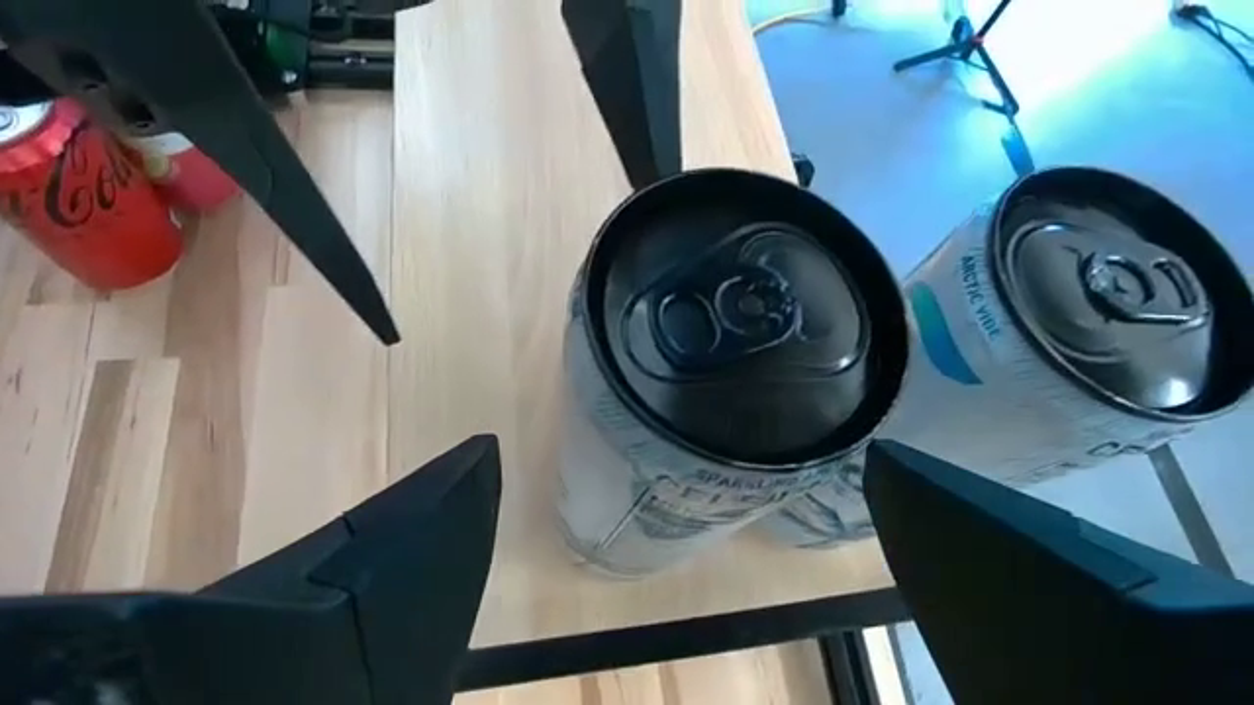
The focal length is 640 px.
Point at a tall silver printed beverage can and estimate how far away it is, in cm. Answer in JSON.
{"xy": [1082, 304], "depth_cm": 11.4}
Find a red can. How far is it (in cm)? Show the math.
Position in the image: (81, 198)
Edges: (36, 243), (120, 147)
Apparent size = sqrt((120 - 36)**2 + (243 - 147)**2) = 128 px
Real size ~ 6.6 cm
Depth = focal length * real size / apparent size = 640 * 6.6 / 128 = 33.0 cm
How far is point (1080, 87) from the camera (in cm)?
205.2
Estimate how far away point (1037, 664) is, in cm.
6.9
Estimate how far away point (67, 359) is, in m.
0.368
